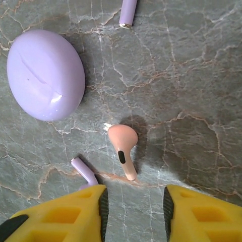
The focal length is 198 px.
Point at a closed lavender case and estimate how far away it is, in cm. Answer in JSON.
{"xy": [45, 74], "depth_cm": 9.8}
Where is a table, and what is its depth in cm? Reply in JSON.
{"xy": [224, 100], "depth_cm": 8.3}
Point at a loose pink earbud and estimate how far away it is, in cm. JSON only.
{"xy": [123, 143], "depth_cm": 9.8}
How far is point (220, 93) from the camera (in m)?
0.083
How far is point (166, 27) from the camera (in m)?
0.086
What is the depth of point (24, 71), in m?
0.103
